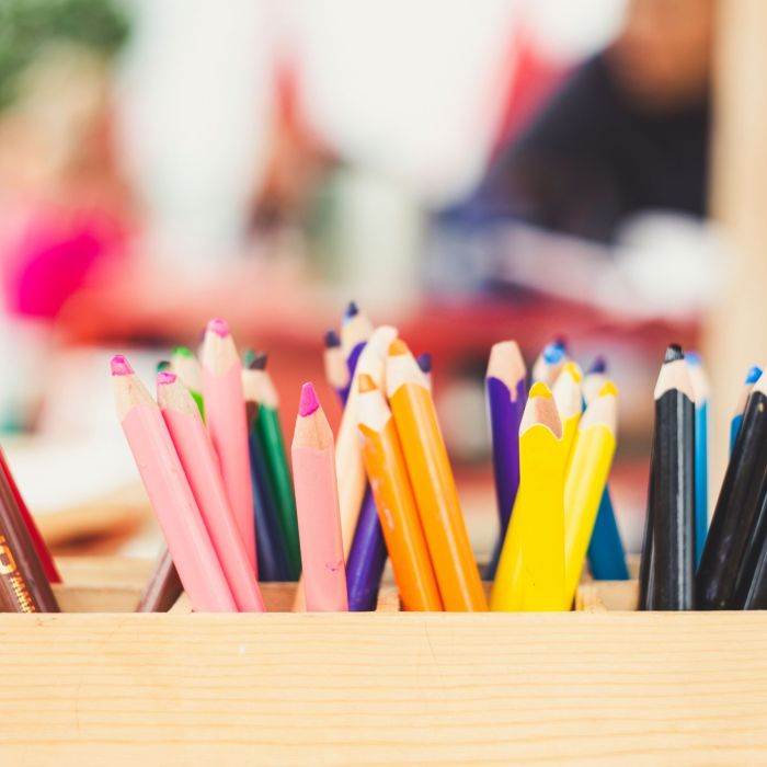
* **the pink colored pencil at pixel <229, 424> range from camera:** 347 mm.
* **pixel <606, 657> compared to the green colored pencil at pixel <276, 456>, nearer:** Pixel <606, 657>.
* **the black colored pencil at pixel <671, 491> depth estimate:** 335 mm.
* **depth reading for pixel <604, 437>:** 342 mm.
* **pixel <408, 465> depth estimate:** 338 mm.
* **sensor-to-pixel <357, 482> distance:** 358 mm.
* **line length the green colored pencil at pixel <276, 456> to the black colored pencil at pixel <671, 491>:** 112 mm.
